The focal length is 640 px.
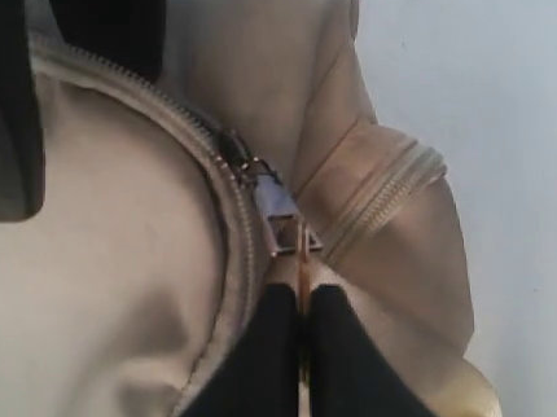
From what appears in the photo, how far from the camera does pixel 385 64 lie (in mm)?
311

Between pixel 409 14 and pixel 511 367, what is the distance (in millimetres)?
171

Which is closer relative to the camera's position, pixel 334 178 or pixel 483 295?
pixel 334 178

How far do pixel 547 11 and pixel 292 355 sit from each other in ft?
0.887

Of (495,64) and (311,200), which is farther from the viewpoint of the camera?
(495,64)

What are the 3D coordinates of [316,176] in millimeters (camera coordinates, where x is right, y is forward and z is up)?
(11, 187, 9)

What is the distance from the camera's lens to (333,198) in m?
0.186

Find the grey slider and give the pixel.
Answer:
[271, 197]

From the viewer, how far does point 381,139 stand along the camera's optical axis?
19.2 centimetres

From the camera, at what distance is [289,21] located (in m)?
0.173

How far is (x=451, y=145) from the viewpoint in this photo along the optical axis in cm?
29.7

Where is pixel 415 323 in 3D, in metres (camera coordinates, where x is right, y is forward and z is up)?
(0.042, 0.199, -0.035)

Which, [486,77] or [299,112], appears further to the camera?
[486,77]

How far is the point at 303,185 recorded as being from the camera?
0.186m

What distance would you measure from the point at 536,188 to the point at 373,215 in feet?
0.439

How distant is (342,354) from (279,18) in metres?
0.109

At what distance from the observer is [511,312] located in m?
0.279

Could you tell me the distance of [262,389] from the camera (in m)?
0.083
